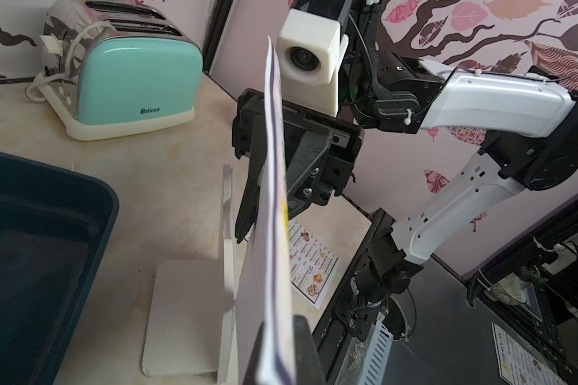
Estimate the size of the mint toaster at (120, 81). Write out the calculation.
True size ~ 24.8 cm
Endpoints: (117, 136), (125, 1)
Apparent size = sqrt((125 - 117)**2 + (136 - 1)**2) = 135 px
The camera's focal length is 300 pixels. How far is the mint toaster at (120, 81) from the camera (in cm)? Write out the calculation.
Distance from the camera = focal length * true size / apparent size = 300 * 24.8 / 135 = 55.1 cm
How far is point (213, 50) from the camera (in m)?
1.006
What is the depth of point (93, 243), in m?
0.425
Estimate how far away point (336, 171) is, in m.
0.248
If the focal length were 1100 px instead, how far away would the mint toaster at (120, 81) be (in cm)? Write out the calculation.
Distance from the camera = focal length * true size / apparent size = 1100 * 24.8 / 135 = 202.1 cm
